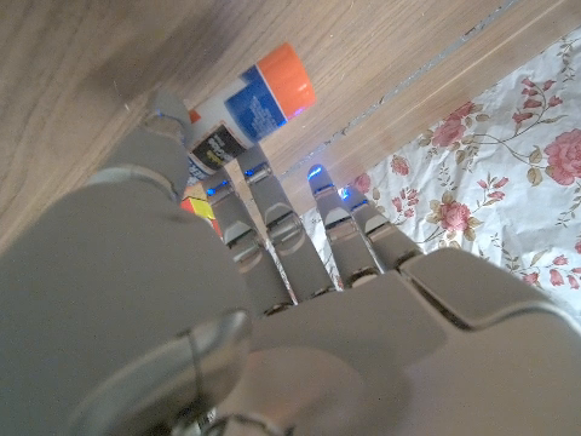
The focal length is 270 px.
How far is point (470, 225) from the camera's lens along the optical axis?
1.591ft

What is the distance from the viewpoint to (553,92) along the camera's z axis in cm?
43.7

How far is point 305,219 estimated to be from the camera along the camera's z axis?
2.216ft

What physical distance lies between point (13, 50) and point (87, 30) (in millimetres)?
30

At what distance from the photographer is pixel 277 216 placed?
132 millimetres

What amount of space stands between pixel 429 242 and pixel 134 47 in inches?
20.97

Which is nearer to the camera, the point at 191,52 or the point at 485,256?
the point at 191,52

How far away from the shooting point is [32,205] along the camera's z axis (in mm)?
222

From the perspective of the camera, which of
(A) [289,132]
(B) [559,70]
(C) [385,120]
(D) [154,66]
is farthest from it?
(B) [559,70]

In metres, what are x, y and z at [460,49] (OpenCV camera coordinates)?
(0.204, -0.185, 0.310)

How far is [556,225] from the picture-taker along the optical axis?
0.416 m

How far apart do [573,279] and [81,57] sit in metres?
0.646

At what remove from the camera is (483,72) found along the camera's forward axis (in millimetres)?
406

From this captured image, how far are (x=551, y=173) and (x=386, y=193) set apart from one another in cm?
27.5

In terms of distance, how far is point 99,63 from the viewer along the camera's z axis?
0.152 metres

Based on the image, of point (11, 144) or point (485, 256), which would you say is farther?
point (485, 256)

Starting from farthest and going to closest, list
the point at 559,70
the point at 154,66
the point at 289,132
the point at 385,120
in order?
the point at 559,70, the point at 385,120, the point at 289,132, the point at 154,66

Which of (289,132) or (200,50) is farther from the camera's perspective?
(289,132)

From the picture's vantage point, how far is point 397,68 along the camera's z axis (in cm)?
28.5

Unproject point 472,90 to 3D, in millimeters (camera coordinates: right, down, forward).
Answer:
(326, -210, 461)

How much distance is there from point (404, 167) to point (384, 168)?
0.044m

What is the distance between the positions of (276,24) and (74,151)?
0.507ft

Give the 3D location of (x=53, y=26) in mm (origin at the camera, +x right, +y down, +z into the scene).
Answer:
(-103, -77, 130)
